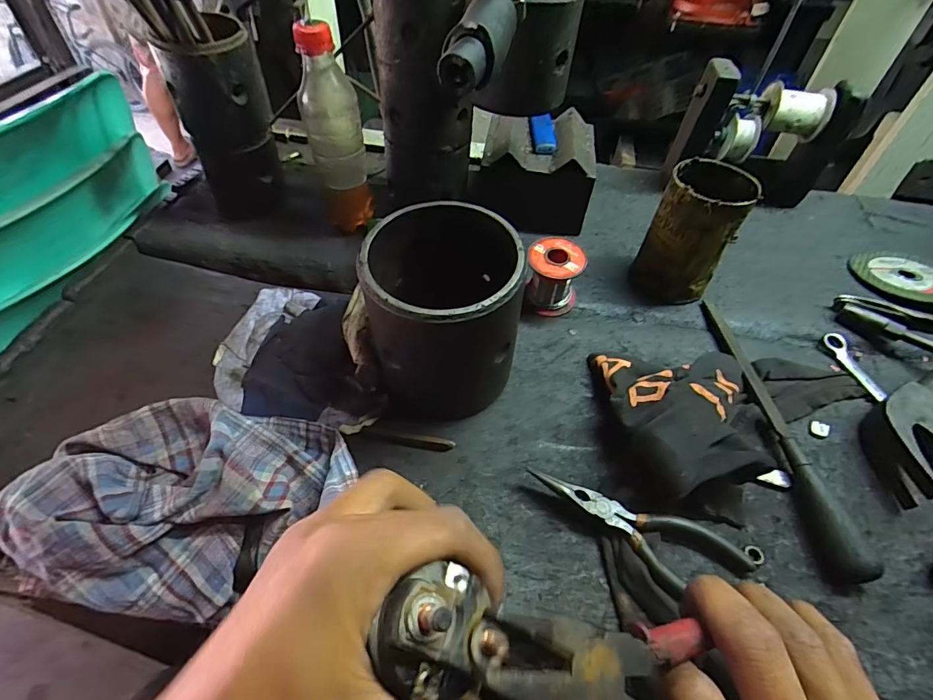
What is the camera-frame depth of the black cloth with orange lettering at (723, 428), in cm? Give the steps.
Opposite edges: (586, 361), (861, 392)
True span across the view ≈ 20.8 cm
Span in pixels = √((861 - 586)² + (392 - 361)²) = 277 px
Focal length ≈ 460 px
Distance = focal length × true span / span in pixels = 460 × 20.8 / 277 = 34.5 cm
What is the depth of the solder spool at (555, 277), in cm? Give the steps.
Opposite edges: (555, 237), (555, 316)
True span across the view ≈ 7.5 cm
Span in pixels = 316 - 237 = 79 px
Distance = focal length × true span / span in pixels = 460 × 7.5 / 79 = 43.7 cm
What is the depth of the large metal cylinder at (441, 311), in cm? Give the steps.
Opposite edges: (441, 201), (441, 421)
True span across the view ≈ 16.7 cm
Span in pixels = 421 - 201 = 220 px
Distance = focal length × true span / span in pixels = 460 × 16.7 / 220 = 34.9 cm
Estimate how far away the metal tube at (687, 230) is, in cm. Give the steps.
Opposite edges: (726, 163), (656, 302)
True span across the view ≈ 14.9 cm
Span in pixels = √((726 - 656)² + (302 - 163)²) = 156 px
Distance = focal length × true span / span in pixels = 460 × 14.9 / 156 = 43.9 cm
